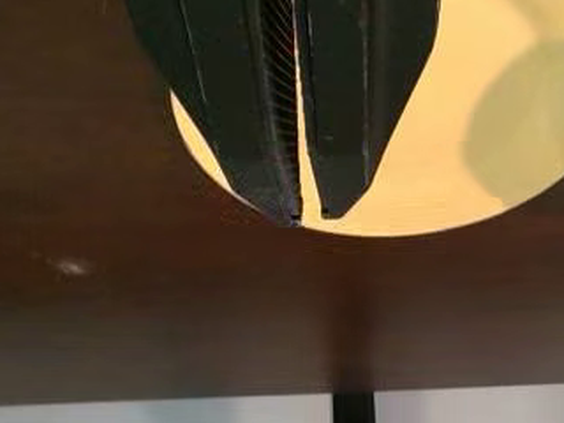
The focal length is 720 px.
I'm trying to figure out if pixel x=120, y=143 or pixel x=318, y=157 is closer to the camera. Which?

Pixel x=318, y=157 is nearer the lens.

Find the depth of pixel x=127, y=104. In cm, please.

35.4 centimeters or so.

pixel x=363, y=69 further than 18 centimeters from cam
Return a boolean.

false

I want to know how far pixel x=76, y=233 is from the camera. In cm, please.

Estimated at 44.9 centimeters.

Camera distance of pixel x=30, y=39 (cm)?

Maybe 32.5 centimeters.

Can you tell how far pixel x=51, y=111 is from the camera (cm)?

Pixel x=51, y=111 sits about 36.1 centimeters away.

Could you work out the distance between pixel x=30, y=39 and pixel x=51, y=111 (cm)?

Roughly 4.4 centimeters.

